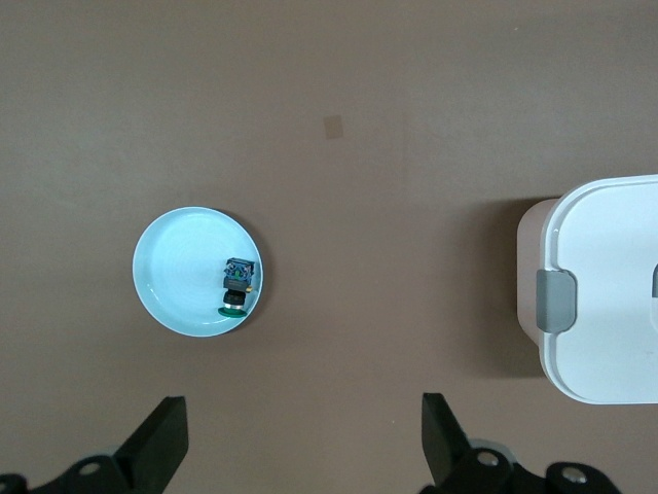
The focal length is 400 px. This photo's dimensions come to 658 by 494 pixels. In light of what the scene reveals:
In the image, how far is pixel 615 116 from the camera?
51.5cm

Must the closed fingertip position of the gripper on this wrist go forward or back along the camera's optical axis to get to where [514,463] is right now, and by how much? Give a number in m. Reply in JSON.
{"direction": "back", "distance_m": 0.060}

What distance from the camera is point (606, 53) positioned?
1.659 feet

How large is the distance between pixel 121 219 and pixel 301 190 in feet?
0.864

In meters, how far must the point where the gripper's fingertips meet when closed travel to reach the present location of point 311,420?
0.471

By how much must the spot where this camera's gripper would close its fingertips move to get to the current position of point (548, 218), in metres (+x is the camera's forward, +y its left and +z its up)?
(0.236, -0.229, 0.095)

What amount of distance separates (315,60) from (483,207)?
299mm

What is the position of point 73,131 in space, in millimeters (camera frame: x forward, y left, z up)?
(554, 363, 169)

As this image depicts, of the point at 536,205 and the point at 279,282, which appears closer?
the point at 536,205

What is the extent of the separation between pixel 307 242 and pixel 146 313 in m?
0.263

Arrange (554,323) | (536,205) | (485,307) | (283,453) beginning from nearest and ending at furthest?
(554,323), (536,205), (485,307), (283,453)

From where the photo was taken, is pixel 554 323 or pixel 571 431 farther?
pixel 571 431

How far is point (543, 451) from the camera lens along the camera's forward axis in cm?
58.3

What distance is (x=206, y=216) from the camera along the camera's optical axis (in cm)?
55.7

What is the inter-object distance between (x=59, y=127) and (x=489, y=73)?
1.945 feet

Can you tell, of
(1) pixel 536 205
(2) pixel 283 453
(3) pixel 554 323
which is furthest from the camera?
(2) pixel 283 453

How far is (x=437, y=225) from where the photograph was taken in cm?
54.6

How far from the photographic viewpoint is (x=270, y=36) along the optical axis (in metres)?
0.523

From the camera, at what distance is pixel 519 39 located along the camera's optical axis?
0.509 meters

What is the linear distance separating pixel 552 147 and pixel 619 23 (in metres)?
0.168

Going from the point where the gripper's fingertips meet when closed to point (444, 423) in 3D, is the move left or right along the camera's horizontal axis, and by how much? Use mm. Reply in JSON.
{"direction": "right", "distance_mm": 45}

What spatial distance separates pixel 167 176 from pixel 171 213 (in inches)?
2.19

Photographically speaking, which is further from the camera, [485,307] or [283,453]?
[283,453]

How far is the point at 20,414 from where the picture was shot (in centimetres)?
61.9

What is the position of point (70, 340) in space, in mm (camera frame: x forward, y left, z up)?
(598, 396, -134)

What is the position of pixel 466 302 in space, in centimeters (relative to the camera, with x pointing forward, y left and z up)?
(55.9, -18.8, -7.1)

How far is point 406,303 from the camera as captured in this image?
22.18 inches
